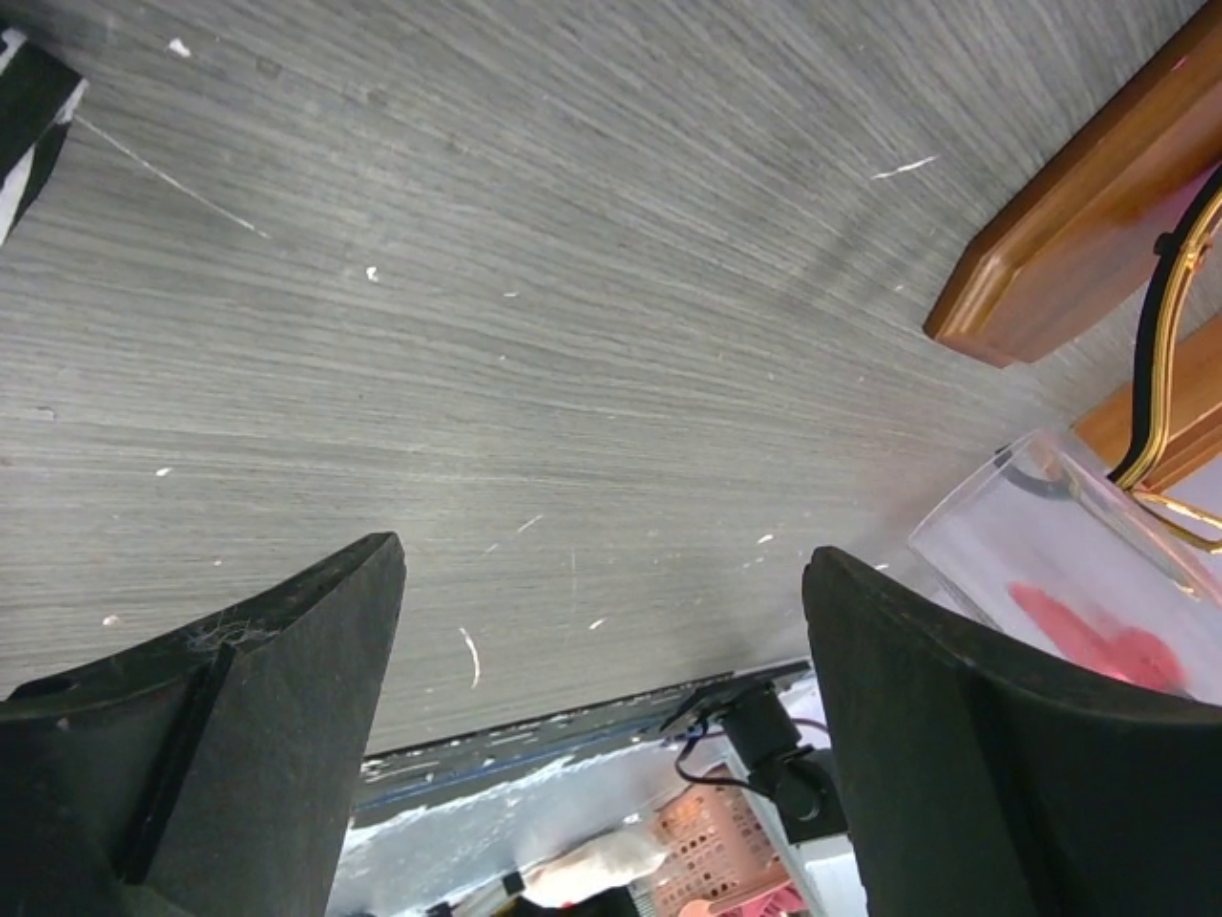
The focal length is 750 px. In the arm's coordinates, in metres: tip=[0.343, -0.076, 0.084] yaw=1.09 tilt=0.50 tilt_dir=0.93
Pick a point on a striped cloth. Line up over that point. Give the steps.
Striped cloth: pixel (41, 90)
Going straight down, the gripper lands at: (462, 315)
Offset right in the picture ~ -0.056 m
Offset up in the picture ~ 0.075 m
Picture right, in the arm's axes = (cos(yaw), sin(yaw)) = (cos(1.09), sin(1.09)) = (0.462, 0.887)
Picture up, in the arm's axes = (-sin(yaw), cos(yaw)) = (-0.887, 0.462)
Move = offset right * picture right + offset up * picture up = -0.056 * (0.462, 0.887) + 0.075 * (-0.887, 0.462) = (-0.092, -0.015) m
Goal = tip + move = (0.343, -0.076) + (-0.092, -0.015) = (0.251, -0.091) m
Distance to move = sqrt((-0.092)**2 + (-0.015)**2) = 0.093 m
Lined up already (within 0.02 m)? 0.093 >= 0.02, so no
